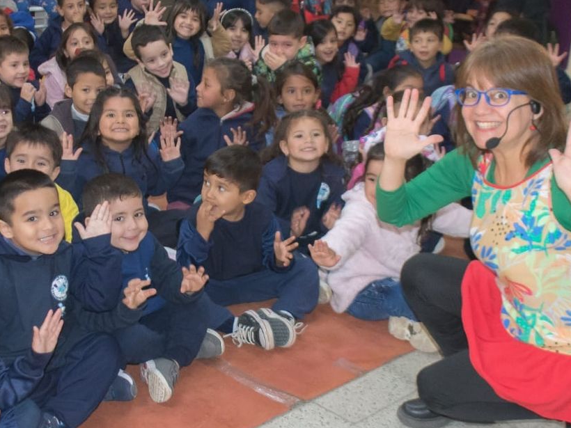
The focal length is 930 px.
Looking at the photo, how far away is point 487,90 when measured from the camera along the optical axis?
2.20 metres

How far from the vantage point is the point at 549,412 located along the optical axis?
7.66 feet

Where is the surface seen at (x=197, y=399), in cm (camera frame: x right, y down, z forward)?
(-27, 56, 280)

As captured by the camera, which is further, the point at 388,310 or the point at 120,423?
the point at 388,310

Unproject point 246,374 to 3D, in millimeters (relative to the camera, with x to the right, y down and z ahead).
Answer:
(-125, 513, 2953)

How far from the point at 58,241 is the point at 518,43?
136cm

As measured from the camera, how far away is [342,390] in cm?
286

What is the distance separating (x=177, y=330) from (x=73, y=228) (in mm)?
563

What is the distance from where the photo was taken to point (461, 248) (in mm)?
4024

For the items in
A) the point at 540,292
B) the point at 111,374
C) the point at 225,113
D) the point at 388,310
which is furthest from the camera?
the point at 225,113

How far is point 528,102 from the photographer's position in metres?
2.20

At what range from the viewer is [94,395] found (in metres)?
2.61

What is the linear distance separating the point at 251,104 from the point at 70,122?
2.80ft

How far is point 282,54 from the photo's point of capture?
4.83 meters

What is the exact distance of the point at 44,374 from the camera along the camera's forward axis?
253cm

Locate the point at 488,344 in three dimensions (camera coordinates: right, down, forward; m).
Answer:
(0.53, 0.34, 2.39)

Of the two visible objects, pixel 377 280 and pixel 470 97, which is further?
pixel 377 280

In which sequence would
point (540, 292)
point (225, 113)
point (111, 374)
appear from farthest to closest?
point (225, 113) → point (111, 374) → point (540, 292)

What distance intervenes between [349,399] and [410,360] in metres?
0.34

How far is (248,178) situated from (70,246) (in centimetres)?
77

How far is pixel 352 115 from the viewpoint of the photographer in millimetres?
4535

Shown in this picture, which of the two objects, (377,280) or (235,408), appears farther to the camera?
(377,280)

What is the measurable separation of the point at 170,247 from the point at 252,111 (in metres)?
0.93
